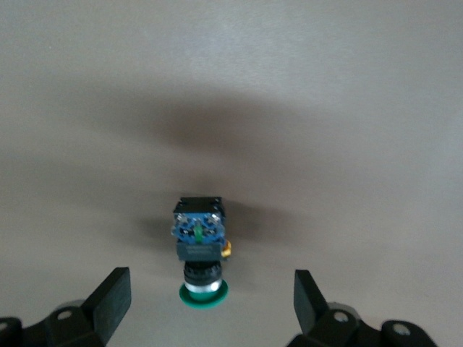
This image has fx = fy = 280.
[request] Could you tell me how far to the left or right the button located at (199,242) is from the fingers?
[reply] Left: 0.013 m.
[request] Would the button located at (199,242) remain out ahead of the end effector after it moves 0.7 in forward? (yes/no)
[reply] Yes.
